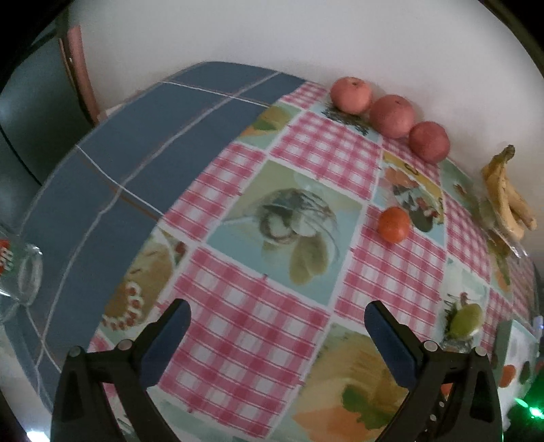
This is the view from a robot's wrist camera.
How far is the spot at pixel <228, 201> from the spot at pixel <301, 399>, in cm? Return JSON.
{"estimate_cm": 18.5}
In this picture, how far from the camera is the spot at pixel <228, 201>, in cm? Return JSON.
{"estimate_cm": 19.1}
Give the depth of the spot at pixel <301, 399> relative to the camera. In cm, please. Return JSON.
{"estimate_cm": 12.7}
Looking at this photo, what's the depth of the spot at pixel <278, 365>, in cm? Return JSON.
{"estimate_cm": 13.8}
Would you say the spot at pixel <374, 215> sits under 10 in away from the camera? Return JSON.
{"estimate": true}
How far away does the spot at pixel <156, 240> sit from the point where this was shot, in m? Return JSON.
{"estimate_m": 0.166}
